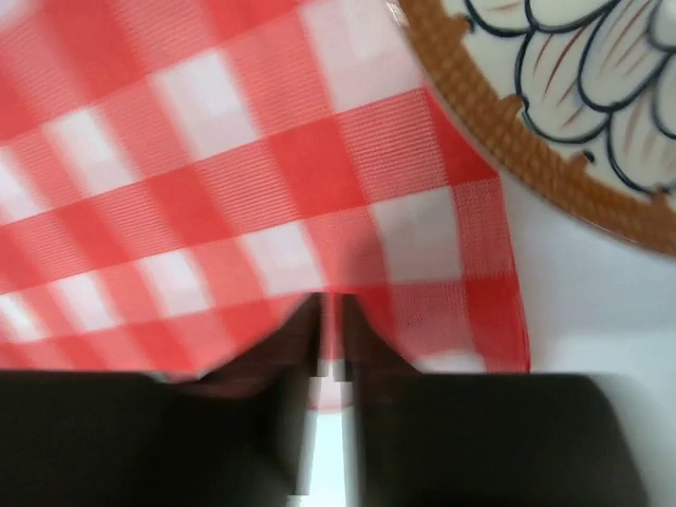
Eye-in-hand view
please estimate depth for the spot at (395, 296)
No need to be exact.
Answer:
Roughly 16 cm.
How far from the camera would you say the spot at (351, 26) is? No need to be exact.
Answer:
Roughly 12 cm.
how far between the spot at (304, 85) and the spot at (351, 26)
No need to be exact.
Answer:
Around 2 cm.
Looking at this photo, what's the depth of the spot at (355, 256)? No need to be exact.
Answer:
Somewhere near 16 cm.
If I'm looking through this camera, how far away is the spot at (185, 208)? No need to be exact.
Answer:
Somewhere near 17 cm.
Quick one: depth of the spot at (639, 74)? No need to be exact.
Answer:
Depth: 10 cm.
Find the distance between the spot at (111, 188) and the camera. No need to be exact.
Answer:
Estimated at 17 cm.
